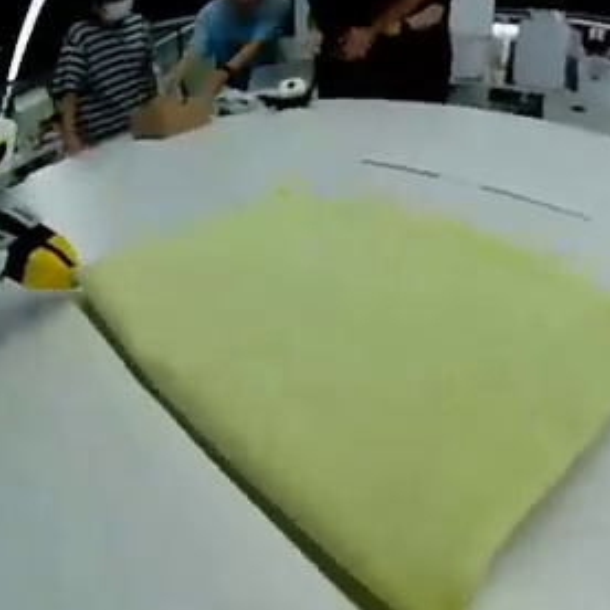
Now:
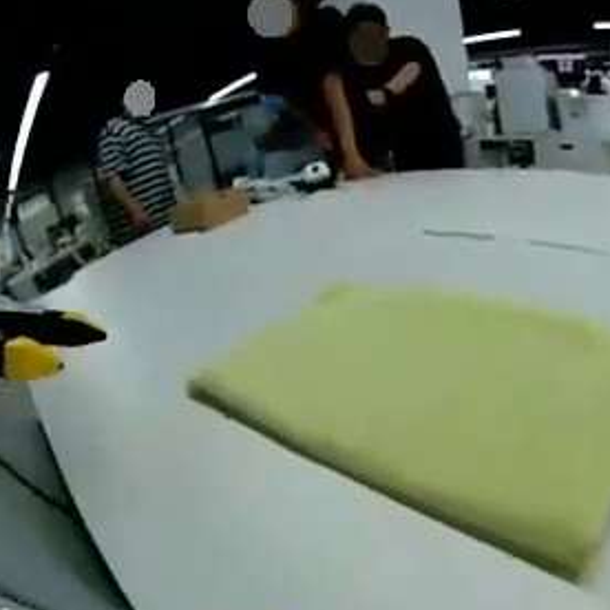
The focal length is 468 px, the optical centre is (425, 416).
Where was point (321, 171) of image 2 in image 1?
[297, 87]
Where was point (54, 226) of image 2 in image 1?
[46, 120]
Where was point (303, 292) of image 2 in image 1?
[189, 218]
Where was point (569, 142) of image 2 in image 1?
[581, 104]
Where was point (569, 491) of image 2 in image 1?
out of view
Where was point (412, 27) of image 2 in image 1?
out of view
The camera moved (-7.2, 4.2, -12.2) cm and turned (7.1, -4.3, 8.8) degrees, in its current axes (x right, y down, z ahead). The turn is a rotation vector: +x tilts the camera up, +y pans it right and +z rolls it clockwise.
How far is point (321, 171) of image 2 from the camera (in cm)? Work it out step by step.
Match in image 1: (297, 87)
Lens distortion: too large to triangulate
Estimated depth: about 124.2 cm
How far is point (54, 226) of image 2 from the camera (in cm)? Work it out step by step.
Match in image 1: (46, 120)
Lens distortion: too large to triangulate
Estimated depth: about 396.4 cm
